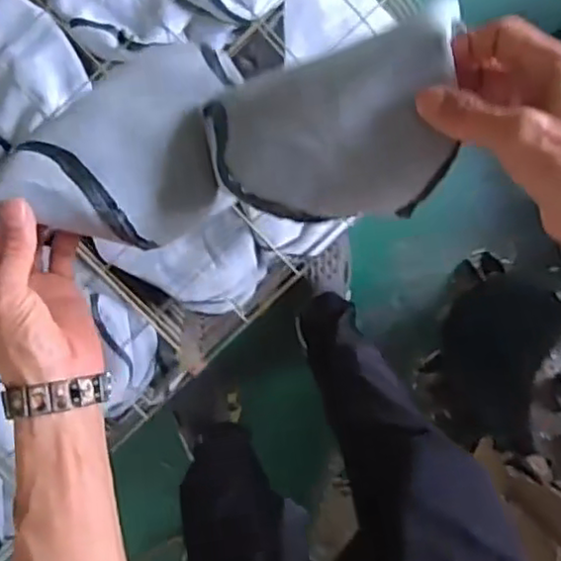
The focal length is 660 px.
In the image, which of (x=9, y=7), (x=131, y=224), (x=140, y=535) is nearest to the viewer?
(x=131, y=224)

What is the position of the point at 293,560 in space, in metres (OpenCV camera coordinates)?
(0.011, 0.247, 0.590)

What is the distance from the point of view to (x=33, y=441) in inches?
15.00

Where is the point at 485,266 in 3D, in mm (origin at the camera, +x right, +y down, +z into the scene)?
(416, -30, 1357)

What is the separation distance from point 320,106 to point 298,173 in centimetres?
4.4

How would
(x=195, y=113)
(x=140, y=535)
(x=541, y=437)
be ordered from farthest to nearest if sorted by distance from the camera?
(x=140, y=535), (x=541, y=437), (x=195, y=113)

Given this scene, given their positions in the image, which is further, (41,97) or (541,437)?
(541,437)

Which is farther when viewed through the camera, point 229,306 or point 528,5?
point 528,5

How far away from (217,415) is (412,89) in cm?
105.4

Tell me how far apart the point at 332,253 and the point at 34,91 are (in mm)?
638

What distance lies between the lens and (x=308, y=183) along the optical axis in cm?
39.4

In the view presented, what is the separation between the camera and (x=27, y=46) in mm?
857

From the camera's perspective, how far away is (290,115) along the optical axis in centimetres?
40.7

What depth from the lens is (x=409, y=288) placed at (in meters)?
1.37

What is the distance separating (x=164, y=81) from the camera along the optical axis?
0.49m

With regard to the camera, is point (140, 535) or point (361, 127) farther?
point (140, 535)

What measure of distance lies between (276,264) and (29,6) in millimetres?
493

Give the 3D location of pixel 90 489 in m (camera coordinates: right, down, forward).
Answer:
(-0.114, 0.125, 0.393)

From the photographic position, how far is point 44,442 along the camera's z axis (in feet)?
1.26

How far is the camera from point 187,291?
0.93 metres

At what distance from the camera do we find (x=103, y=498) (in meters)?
0.40

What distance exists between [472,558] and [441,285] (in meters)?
0.85

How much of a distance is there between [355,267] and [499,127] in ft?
3.22
